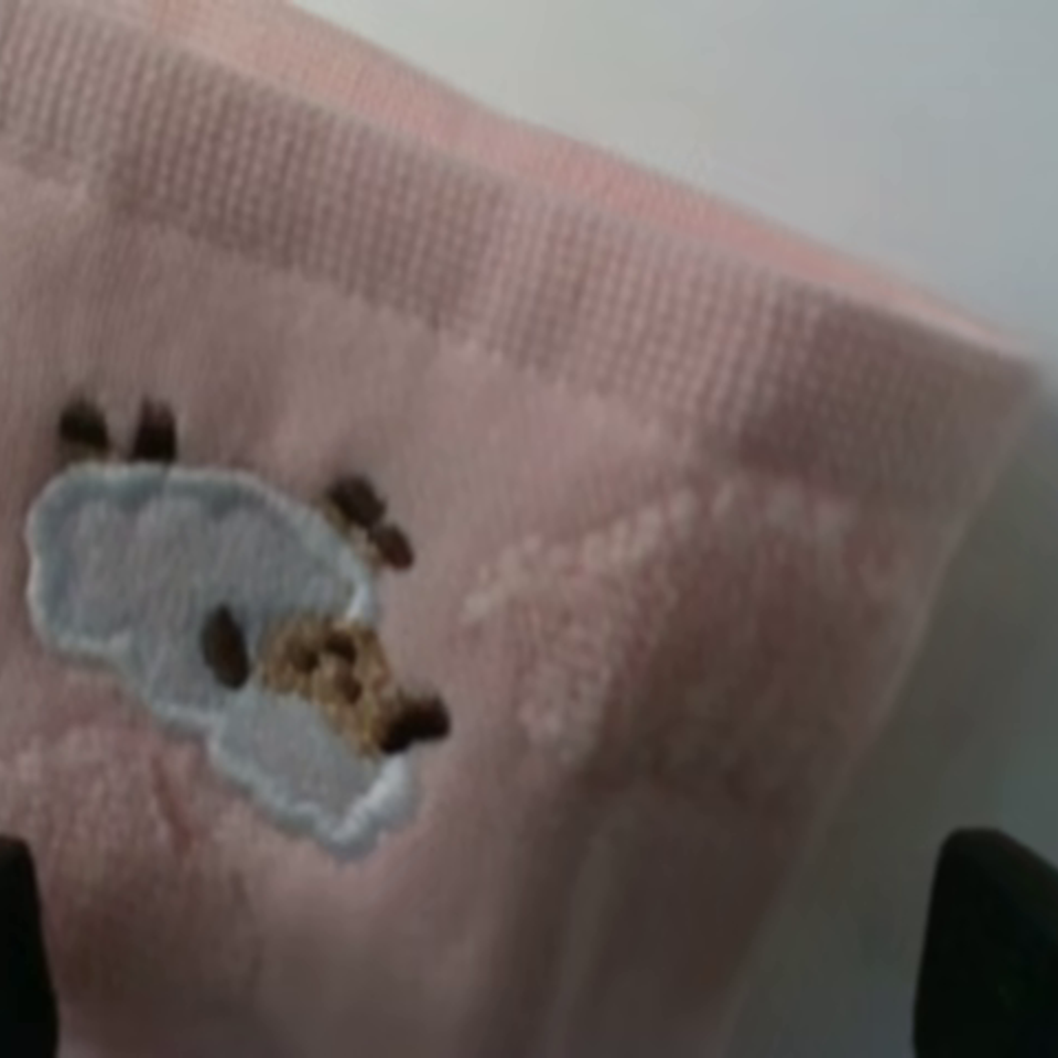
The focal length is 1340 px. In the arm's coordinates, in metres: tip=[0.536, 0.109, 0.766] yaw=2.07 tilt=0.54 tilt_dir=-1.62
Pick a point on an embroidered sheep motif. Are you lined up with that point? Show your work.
Embroidered sheep motif: at (241, 646)
Going straight down, the gripper lands at: (480, 857)
Offset right in the picture ≈ -0.021 m
Offset up in the picture ≈ 0.020 m
Picture right, in the arm's axes = (cos(yaw), sin(yaw)) = (cos(2.07), sin(2.07)) = (-0.479, 0.878)
Picture up, in the arm's axes = (-sin(yaw), cos(yaw)) = (-0.878, -0.479)
Move = offset right × picture right + offset up × picture up = -0.021 × (-0.479, 0.878) + 0.020 × (-0.878, -0.479) = (-0.008, -0.028) m
New position = tip + move = (0.536, 0.109) + (-0.008, -0.028) = (0.528, 0.081) m
Length of the move = √((-0.008)² + (-0.028)²) = 0.029 m
Lined up (within 0.02 m)? 0.029 ≥ 0.02, so no
